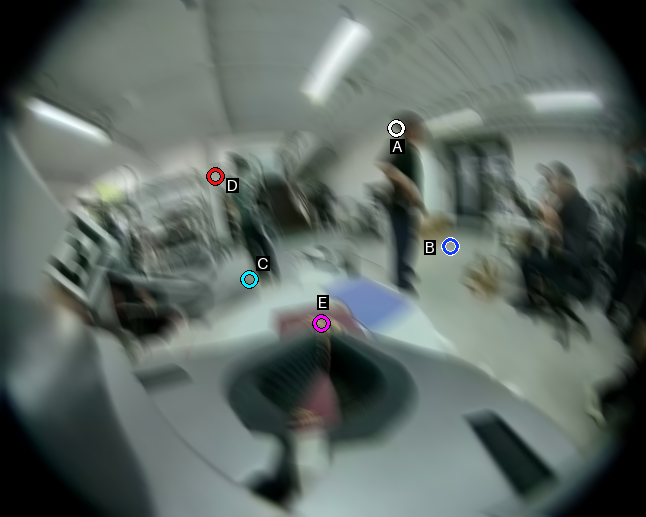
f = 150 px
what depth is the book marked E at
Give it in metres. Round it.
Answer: It's 0.3 metres away.
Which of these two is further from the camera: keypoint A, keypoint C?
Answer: Keypoint A, I'd say.
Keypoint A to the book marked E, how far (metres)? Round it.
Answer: Estimated: 3.8 metres.
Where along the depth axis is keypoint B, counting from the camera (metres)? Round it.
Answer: 2.4 metres or so.
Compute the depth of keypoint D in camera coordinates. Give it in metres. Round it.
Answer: Maybe 2.4 metres.
